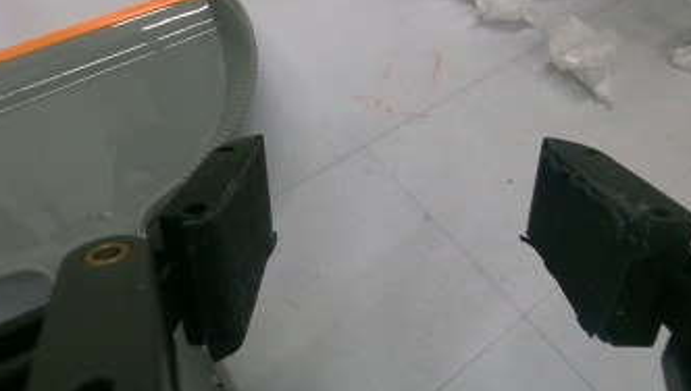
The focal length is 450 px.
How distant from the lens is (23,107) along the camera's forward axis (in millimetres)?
209

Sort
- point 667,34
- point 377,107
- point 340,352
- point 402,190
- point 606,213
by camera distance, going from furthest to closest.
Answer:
point 667,34 → point 377,107 → point 402,190 → point 340,352 → point 606,213

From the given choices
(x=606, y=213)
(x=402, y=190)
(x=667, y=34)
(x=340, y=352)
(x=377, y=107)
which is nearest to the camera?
(x=606, y=213)

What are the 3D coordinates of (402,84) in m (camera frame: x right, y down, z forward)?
(0.028, -0.053, 0.215)

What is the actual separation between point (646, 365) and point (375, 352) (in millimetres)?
91

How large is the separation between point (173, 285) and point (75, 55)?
0.193 metres

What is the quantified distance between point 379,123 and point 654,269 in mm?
141

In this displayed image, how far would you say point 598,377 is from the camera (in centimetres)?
14.0

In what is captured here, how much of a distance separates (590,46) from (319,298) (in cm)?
17.5

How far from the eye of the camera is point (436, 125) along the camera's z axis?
201 mm

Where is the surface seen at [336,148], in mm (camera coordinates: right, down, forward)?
(-4, -20, 195)

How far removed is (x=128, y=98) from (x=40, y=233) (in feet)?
0.230

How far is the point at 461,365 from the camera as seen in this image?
144 millimetres

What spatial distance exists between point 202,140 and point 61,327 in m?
0.143

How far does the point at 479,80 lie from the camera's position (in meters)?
0.216

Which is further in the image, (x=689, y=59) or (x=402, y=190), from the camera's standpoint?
(x=689, y=59)

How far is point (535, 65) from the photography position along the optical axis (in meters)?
0.221

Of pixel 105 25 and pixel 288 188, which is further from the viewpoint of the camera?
pixel 105 25

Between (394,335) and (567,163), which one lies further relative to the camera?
(394,335)

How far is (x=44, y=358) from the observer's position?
0.058 metres

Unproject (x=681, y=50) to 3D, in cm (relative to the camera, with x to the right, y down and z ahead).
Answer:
(17.2, -7.4, 22.2)

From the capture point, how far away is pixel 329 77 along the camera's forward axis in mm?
219

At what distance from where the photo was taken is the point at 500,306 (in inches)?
6.09
